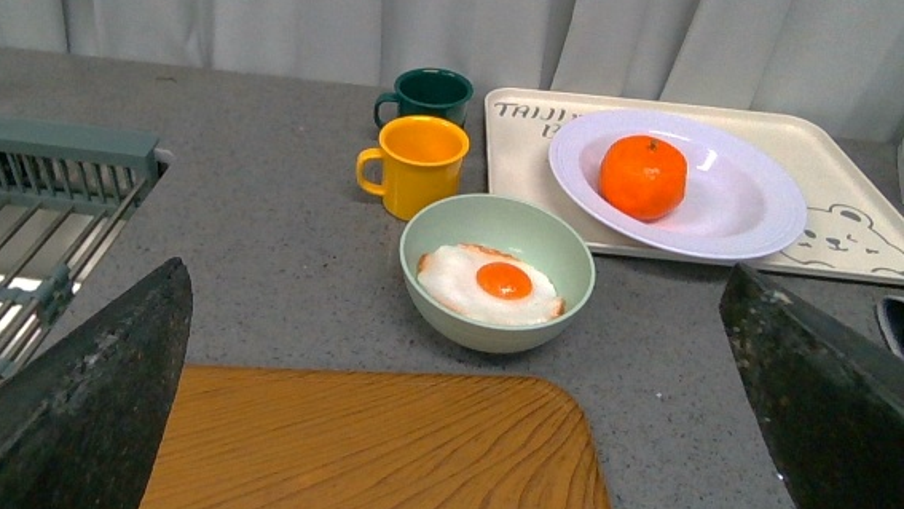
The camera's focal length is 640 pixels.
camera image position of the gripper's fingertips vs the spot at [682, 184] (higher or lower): Lower.
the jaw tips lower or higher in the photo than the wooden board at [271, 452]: Higher.
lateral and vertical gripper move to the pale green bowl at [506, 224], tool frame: 8cm to the right, 22cm down.
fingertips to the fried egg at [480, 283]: 36cm.
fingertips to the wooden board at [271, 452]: 30cm.
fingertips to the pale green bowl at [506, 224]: 40cm.
